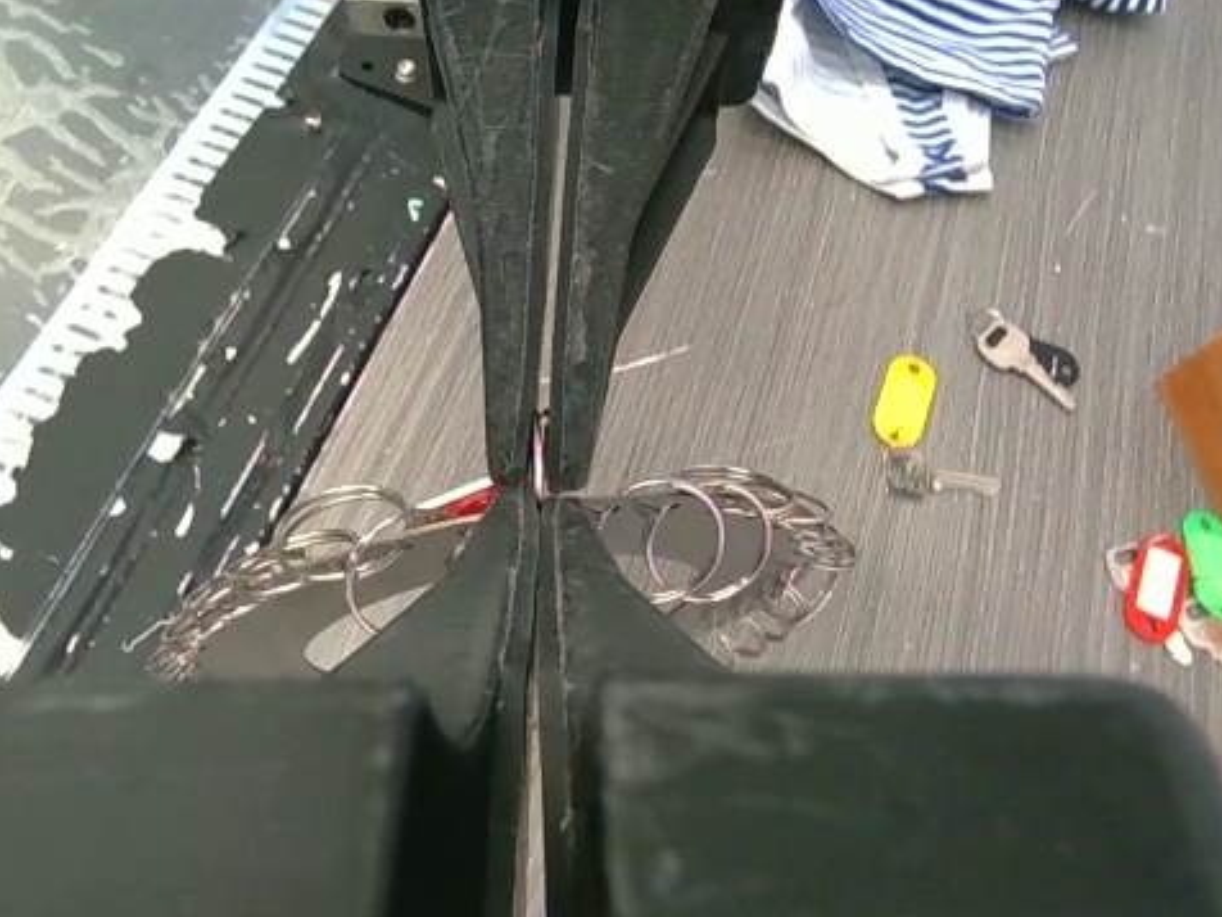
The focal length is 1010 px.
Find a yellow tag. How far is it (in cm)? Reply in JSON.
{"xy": [907, 391], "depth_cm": 45.6}
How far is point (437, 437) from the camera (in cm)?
42.6
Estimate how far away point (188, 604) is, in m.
0.38
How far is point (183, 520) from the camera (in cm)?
39.7
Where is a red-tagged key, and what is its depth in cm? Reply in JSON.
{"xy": [1159, 589], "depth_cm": 42.4}
